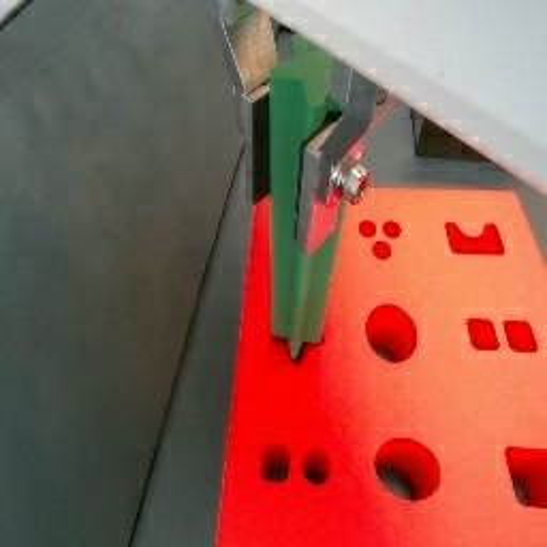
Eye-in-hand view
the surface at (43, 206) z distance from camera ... 237 millimeters
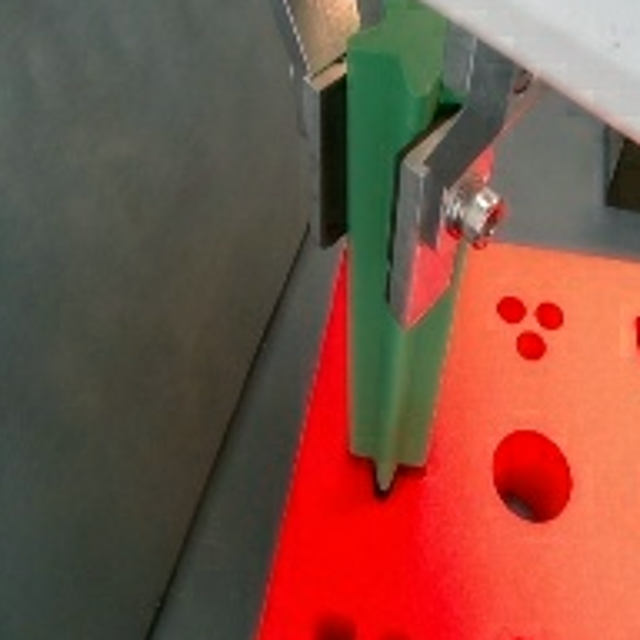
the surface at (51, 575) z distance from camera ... 234 millimeters
